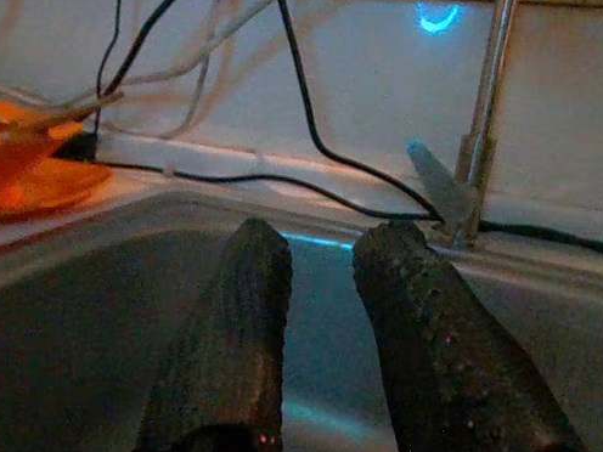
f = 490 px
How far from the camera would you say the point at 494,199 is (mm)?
427
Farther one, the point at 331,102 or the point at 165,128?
point at 165,128
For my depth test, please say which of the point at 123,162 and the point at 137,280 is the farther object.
point at 123,162
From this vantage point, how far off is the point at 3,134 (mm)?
307
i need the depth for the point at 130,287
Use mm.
350
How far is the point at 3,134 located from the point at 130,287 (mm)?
131
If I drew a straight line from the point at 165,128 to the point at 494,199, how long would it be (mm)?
335
